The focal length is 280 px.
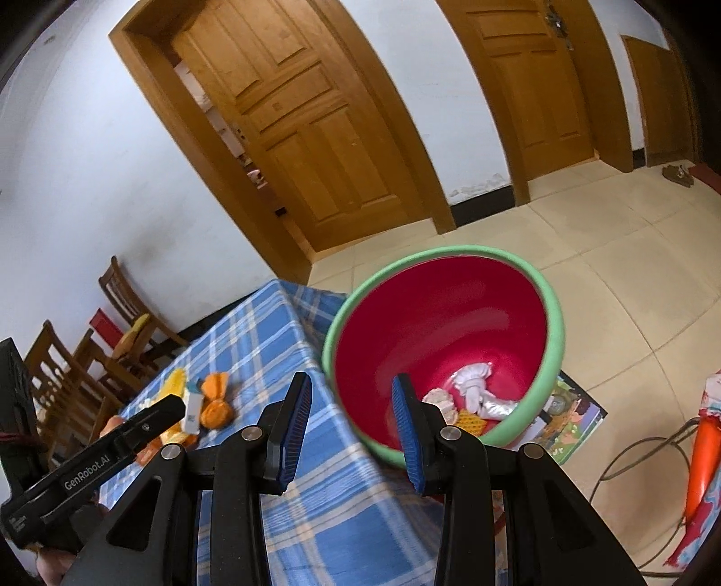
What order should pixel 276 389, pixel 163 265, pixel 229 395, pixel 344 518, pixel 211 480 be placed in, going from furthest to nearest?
1. pixel 163 265
2. pixel 229 395
3. pixel 276 389
4. pixel 344 518
5. pixel 211 480

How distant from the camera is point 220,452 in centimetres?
6.6

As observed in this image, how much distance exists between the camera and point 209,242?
4.519 feet

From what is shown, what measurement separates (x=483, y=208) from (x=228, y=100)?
1507 mm

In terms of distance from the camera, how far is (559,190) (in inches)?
43.16

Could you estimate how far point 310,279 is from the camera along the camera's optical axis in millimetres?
1637

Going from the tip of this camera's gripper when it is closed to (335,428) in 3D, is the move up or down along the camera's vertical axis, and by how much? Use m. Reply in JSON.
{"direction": "down", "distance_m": 0.060}

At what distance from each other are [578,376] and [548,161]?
52.94 inches

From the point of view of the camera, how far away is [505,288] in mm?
284

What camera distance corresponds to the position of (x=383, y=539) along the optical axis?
128mm

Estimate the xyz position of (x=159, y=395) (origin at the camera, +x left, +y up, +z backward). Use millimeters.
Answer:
(263, -117, -295)

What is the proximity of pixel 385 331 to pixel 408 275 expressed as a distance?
82 mm

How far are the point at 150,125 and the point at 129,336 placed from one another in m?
1.327

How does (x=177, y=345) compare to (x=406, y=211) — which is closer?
(x=406, y=211)

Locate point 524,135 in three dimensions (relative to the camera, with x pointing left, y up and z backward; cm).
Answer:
(-94.5, 96.2, -111.2)

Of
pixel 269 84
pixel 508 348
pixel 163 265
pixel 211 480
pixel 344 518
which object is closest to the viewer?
pixel 211 480

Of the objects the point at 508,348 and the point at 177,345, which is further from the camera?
the point at 177,345

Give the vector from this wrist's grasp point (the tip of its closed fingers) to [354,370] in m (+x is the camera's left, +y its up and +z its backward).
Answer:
(0.001, -0.040, -0.206)

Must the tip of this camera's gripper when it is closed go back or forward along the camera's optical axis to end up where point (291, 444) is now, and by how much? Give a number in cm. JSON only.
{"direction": "back", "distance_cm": 4.9}

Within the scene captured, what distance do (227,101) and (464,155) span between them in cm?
131.0

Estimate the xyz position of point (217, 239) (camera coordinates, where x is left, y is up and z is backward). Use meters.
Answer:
(0.752, 0.377, -1.368)

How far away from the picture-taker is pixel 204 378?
1.190ft

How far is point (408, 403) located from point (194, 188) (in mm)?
1487

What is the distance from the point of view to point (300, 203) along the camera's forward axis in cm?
159.1

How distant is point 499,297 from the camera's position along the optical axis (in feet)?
1.013

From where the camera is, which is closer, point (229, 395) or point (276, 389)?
point (276, 389)

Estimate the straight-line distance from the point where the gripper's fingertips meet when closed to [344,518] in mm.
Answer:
109
